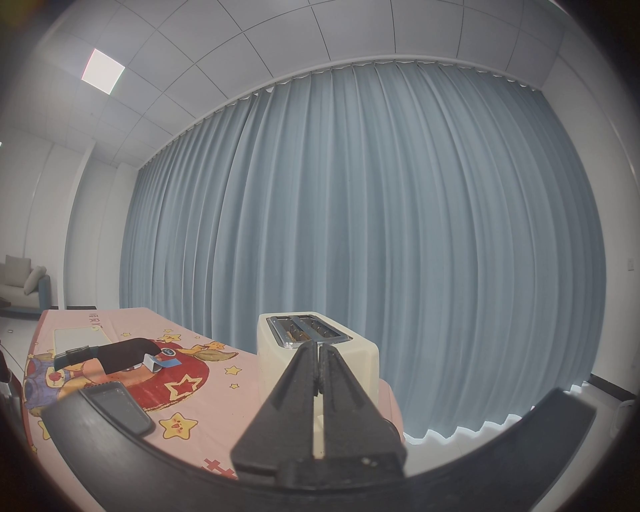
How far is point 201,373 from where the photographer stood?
29.4 cm

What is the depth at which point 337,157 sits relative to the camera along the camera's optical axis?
960 millimetres

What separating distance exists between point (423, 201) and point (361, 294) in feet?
1.885

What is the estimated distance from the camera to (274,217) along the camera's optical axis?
3.343 ft

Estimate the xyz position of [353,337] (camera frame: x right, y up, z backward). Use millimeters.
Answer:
(44, -109, -213)

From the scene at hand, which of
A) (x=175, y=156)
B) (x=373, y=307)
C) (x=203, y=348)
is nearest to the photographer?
(x=203, y=348)

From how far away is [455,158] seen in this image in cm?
73.6

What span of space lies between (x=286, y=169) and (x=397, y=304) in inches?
40.54

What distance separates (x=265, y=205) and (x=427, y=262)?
97.4 centimetres

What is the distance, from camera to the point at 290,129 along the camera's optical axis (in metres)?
1.100

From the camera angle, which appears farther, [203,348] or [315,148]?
[315,148]

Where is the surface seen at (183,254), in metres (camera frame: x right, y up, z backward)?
(-1.235, 0.012, -1.310)

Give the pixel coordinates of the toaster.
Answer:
(280, 367)

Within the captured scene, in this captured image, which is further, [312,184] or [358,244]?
[312,184]

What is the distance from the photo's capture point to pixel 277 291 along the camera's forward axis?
0.966m

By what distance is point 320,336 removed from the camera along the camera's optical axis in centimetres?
20.9

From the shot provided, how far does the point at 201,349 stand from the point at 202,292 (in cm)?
91.3

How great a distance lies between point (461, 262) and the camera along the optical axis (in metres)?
0.702
